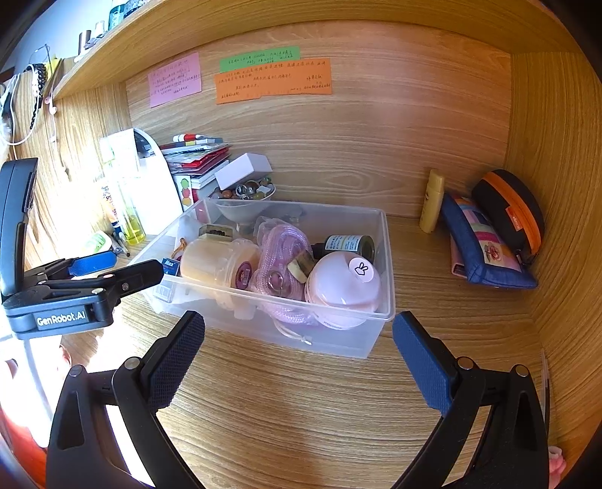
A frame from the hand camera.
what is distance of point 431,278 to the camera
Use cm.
26.4 cm
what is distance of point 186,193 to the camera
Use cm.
34.3 cm
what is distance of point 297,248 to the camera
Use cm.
24.7 cm
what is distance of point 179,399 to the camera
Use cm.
16.0 cm
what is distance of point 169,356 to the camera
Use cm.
7.0 cm
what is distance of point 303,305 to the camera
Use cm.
15.8 cm
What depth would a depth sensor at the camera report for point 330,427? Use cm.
14.3 cm
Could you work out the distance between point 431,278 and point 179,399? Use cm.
31.6 cm
